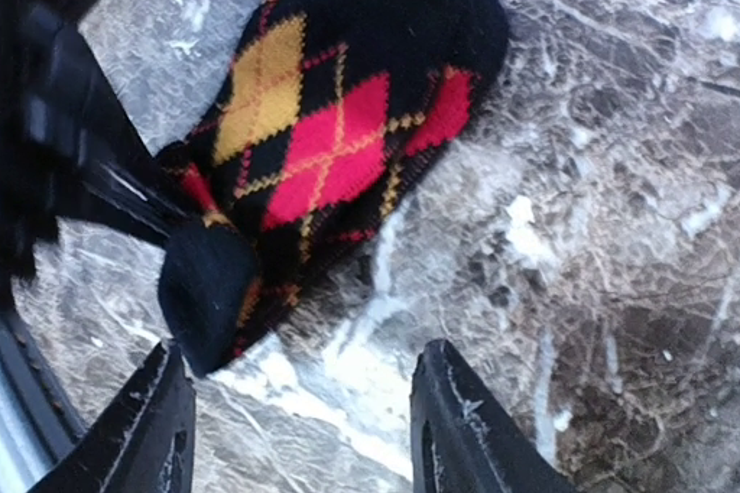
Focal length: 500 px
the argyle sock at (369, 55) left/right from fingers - right: 18 mm
